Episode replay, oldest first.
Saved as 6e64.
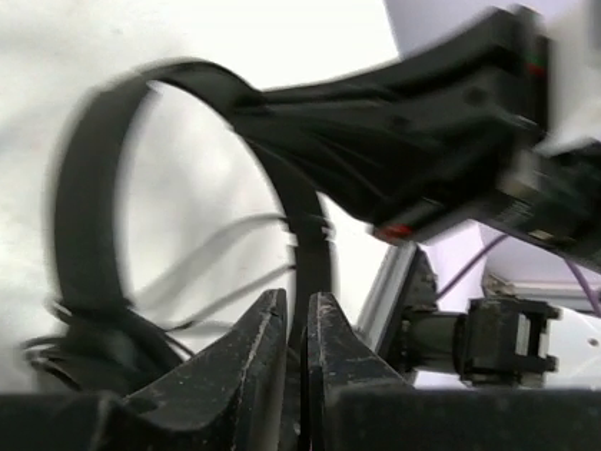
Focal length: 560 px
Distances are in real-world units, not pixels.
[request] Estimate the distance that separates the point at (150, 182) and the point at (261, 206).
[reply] 0.099 m
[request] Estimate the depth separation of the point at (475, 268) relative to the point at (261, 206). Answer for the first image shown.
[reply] 0.438 m
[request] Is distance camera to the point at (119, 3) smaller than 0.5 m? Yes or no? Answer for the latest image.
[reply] yes
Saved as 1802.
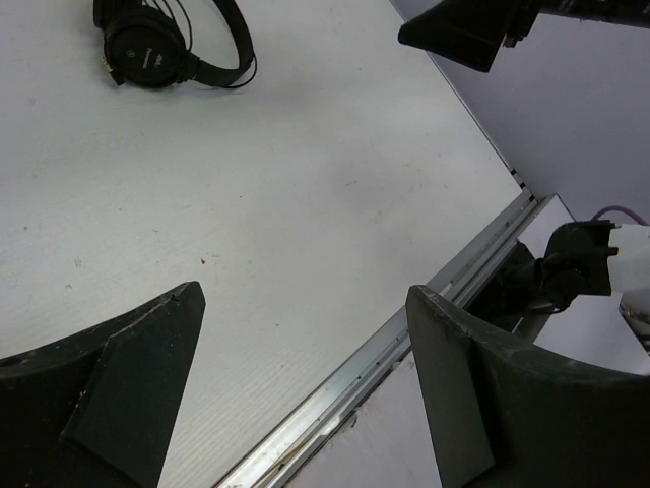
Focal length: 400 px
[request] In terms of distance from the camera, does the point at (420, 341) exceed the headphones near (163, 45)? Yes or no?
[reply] no
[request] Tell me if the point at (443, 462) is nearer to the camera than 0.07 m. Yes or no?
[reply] no
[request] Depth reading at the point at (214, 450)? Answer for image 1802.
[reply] 0.315 m
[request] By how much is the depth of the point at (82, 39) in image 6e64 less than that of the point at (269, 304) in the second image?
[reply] 0.112 m
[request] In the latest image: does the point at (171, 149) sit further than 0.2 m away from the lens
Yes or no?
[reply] yes
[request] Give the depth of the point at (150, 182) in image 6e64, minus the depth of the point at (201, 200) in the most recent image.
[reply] -0.081 m
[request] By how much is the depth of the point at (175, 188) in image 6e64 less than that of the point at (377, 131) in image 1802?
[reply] 0.236 m
